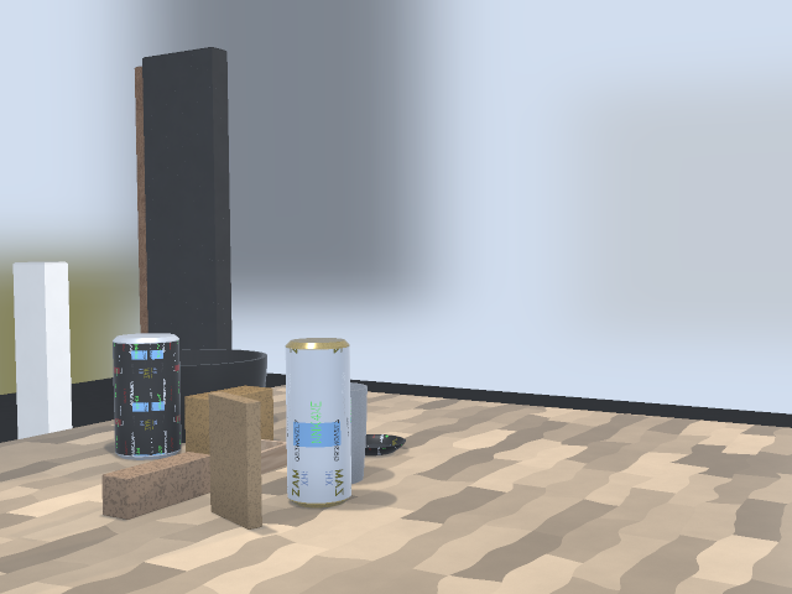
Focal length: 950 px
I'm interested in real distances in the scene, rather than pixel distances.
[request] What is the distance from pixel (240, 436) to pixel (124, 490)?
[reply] ~0.108 metres
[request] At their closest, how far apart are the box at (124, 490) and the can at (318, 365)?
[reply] ~0.073 metres
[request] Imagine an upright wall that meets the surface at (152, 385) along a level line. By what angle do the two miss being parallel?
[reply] ~0°
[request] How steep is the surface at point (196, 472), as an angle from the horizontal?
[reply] ~90°
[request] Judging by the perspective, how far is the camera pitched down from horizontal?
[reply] ~3°
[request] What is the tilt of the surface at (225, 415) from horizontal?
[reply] ~90°
